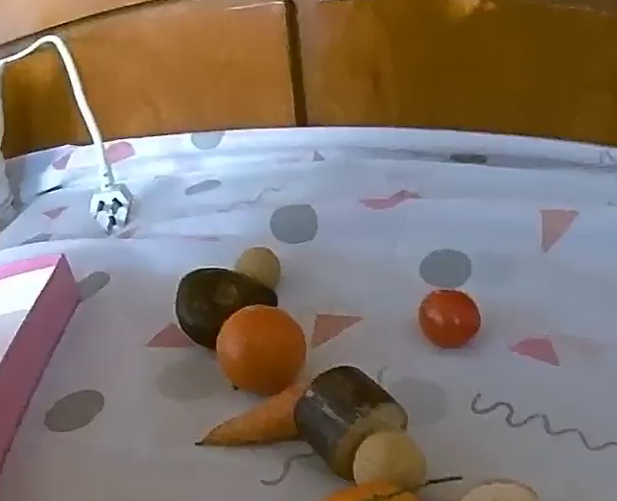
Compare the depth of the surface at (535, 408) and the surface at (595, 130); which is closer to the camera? The surface at (535, 408)
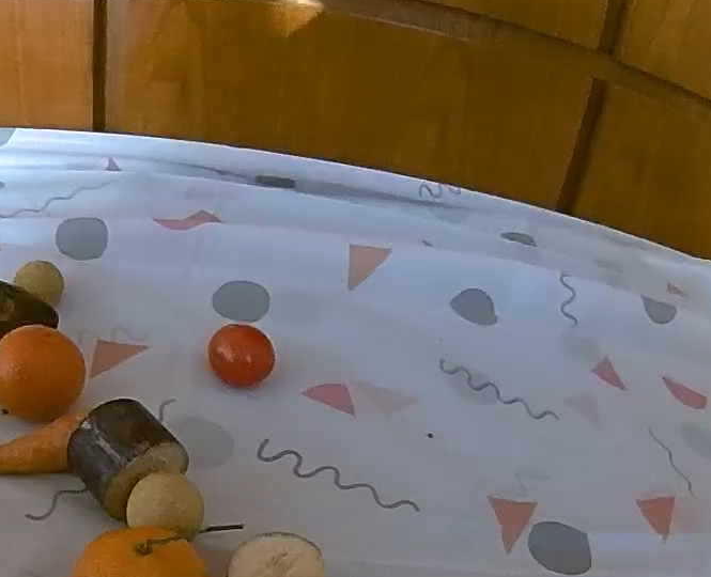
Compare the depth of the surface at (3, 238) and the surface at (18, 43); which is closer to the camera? The surface at (3, 238)
